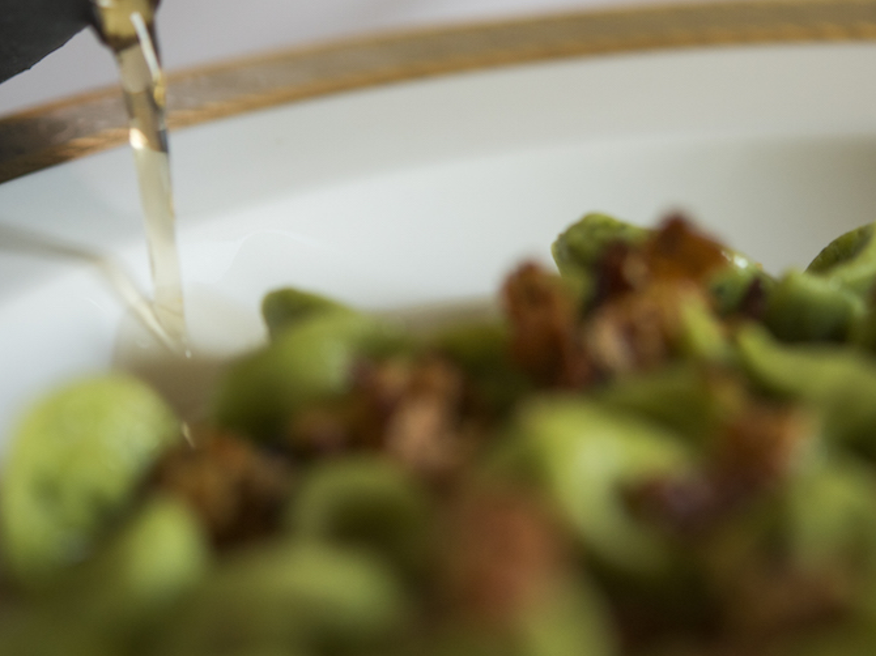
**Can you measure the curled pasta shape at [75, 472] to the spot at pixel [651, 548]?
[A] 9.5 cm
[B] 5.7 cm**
[B]

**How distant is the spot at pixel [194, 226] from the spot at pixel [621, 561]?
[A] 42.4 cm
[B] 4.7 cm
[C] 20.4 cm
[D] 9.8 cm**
[D]

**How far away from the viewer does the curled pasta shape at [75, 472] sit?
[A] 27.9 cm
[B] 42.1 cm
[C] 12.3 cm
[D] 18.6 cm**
[D]

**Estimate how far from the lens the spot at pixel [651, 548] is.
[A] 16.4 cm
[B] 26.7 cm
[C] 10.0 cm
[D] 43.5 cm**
[A]

